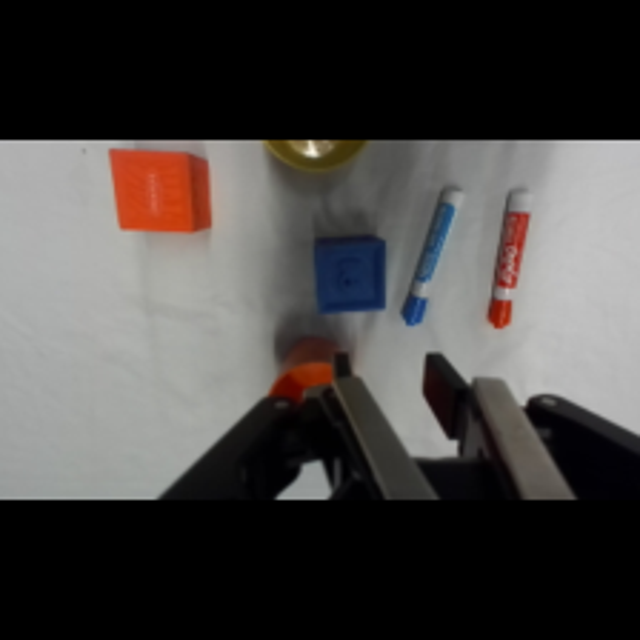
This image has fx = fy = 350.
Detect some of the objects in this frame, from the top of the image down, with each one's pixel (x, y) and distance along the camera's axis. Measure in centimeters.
1. orange cube: [155, 190], 25.7 cm
2. blue marker: [450, 201], 30.3 cm
3. red marker: [518, 212], 30.9 cm
4. blue cube: [350, 272], 28.3 cm
5. orange cup: [307, 367], 27.7 cm

